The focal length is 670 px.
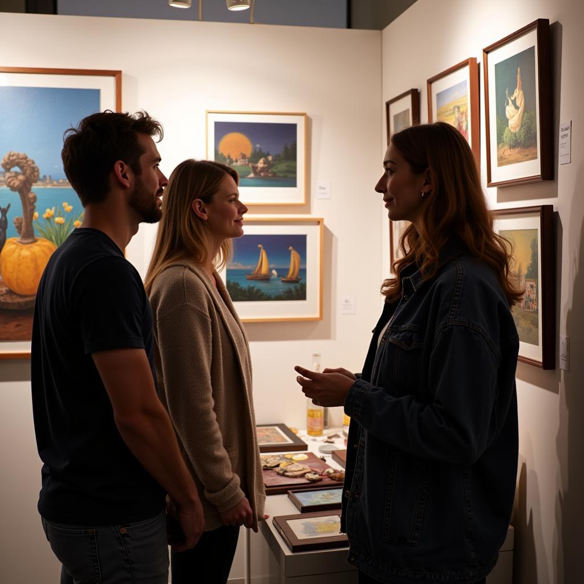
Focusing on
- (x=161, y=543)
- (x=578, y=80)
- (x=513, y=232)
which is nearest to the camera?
(x=161, y=543)

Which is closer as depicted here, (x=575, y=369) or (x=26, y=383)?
(x=575, y=369)

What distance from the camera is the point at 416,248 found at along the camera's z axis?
5.32 feet

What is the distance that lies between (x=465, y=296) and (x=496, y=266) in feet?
0.50

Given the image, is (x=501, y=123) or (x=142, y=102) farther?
(x=142, y=102)

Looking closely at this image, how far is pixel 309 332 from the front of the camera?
3.39 m

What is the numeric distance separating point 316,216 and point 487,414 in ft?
7.12

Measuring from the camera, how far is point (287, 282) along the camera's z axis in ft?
10.9

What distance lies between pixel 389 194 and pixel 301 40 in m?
2.02

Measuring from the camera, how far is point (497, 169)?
2.21 m

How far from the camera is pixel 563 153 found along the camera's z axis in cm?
185

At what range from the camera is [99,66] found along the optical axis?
314 cm

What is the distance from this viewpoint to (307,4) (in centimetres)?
375

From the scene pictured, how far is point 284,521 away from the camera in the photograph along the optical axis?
2.15 m

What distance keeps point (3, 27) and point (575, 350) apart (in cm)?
277

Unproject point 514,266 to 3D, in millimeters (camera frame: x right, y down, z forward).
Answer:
(694, -81, 2100)

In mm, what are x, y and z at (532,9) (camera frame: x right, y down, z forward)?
(719, -843, 2010)

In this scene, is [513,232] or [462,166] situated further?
[513,232]

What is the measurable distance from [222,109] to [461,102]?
1.25 metres

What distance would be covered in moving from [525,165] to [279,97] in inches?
62.9

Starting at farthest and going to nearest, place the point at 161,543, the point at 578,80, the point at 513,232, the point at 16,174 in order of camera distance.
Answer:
the point at 16,174
the point at 513,232
the point at 578,80
the point at 161,543

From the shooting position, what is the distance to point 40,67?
3092 millimetres

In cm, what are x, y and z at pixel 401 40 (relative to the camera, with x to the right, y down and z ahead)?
(51, -117, 311)
